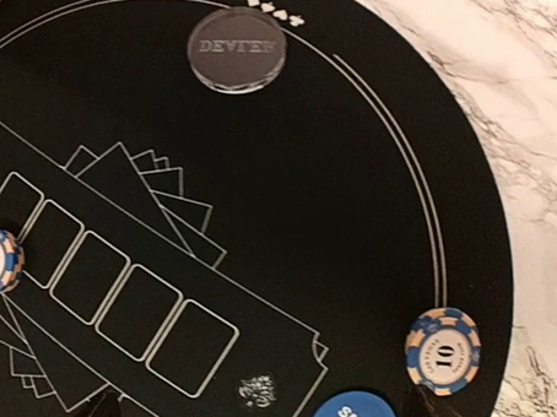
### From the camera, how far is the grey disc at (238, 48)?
about 24.5 cm

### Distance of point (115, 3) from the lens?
about 26.1 cm

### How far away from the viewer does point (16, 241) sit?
about 22.2 cm

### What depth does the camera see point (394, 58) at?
about 25.3 cm

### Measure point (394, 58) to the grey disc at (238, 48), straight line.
about 9.9 cm

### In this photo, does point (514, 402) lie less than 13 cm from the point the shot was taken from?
no

